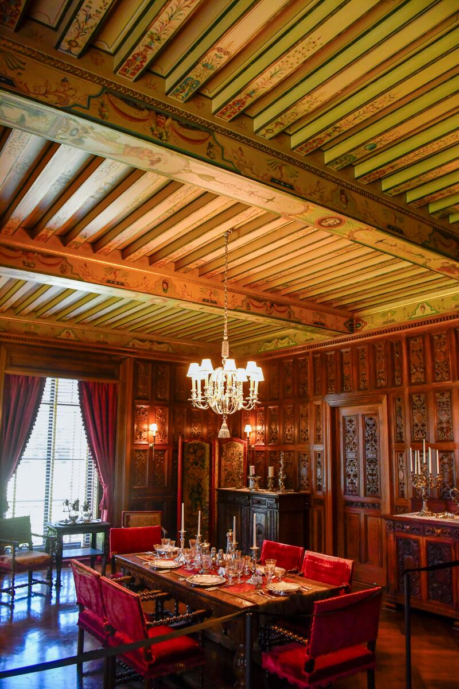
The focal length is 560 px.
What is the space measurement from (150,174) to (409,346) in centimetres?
442

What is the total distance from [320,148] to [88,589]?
3.60 meters

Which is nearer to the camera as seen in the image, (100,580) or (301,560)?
(100,580)

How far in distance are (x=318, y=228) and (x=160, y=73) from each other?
5.59 feet

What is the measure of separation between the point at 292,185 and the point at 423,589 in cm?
472

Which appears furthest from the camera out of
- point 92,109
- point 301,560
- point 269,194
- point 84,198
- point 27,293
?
point 27,293

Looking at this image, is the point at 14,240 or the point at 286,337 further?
the point at 286,337

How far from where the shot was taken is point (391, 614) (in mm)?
6172

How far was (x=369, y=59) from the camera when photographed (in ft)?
9.04

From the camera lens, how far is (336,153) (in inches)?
143

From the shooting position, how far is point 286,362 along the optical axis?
29.5ft

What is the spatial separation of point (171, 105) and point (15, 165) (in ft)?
4.74

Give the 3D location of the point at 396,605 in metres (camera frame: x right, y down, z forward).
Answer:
(1.90, 2.97, 6.34)

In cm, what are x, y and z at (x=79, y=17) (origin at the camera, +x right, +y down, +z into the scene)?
(-69, -149, 255)

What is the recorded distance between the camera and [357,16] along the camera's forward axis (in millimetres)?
2494

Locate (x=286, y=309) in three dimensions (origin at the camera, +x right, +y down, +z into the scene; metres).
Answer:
(0.71, -0.44, 7.04)

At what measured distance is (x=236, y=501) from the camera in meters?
8.75

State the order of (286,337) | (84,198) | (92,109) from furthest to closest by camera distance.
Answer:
1. (286,337)
2. (84,198)
3. (92,109)

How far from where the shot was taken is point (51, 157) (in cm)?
375

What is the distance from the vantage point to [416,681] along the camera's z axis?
169 inches

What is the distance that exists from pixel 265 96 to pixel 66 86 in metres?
1.07

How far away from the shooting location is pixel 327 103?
3123 mm

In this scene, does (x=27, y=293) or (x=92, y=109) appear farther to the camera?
(x=27, y=293)
